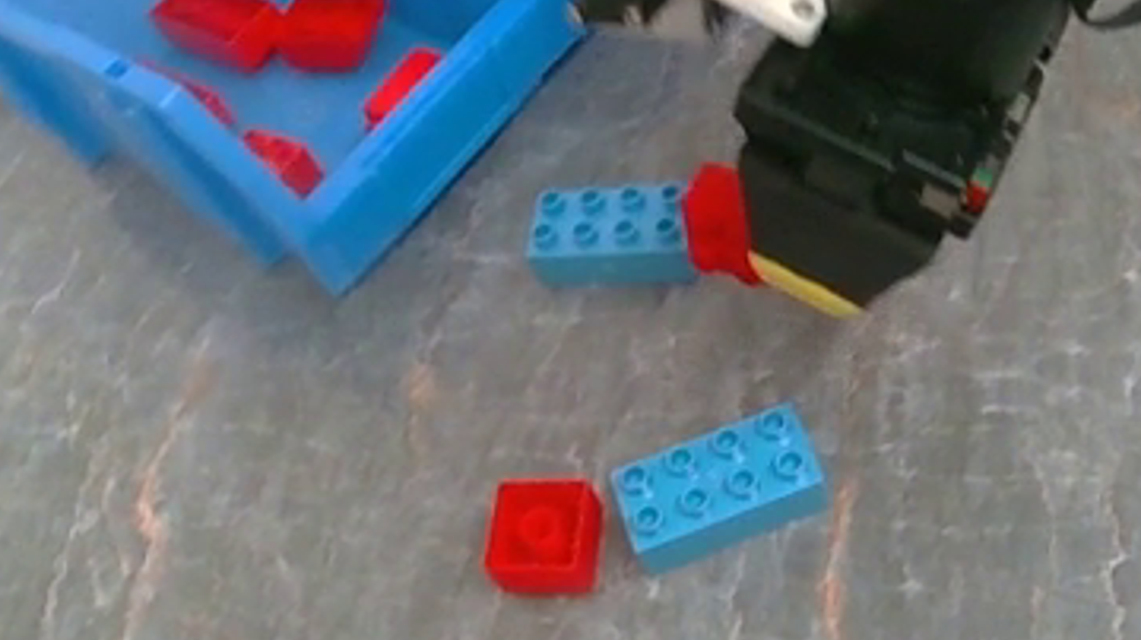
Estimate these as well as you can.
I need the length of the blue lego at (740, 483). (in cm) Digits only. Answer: 6.4
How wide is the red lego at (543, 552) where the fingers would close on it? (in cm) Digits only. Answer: 3.6
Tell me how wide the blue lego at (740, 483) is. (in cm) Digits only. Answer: 3.5
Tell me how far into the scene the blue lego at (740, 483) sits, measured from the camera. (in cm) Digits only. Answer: 39.5
